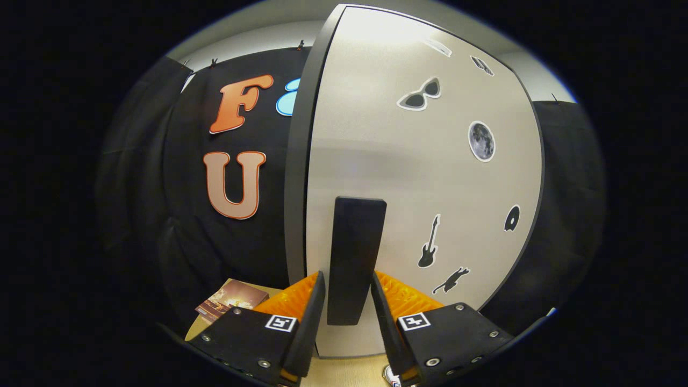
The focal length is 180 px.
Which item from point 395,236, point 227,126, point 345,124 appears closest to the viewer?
point 345,124

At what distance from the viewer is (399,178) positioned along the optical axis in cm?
13.1

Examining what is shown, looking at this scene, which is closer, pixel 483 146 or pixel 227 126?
pixel 483 146

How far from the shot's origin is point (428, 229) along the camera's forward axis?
0.477 ft

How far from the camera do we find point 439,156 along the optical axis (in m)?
0.130

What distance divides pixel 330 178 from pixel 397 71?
126 mm

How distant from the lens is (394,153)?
126 millimetres

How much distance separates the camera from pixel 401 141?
0.408ft

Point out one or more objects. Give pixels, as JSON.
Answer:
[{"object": "tall black rectangular handle", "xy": [356, 258]}]

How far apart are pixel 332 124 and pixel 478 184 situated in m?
0.149

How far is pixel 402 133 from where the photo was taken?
4.84 inches

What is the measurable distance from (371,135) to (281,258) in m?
0.651

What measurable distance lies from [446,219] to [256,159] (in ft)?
1.998

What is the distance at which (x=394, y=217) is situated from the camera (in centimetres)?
13.8

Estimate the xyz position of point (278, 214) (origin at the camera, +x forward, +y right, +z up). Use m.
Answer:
(0.589, -0.248, -0.056)

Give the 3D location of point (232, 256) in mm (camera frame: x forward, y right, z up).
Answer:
(590, -489, -269)

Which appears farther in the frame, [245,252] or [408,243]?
[245,252]

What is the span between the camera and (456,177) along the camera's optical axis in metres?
0.136
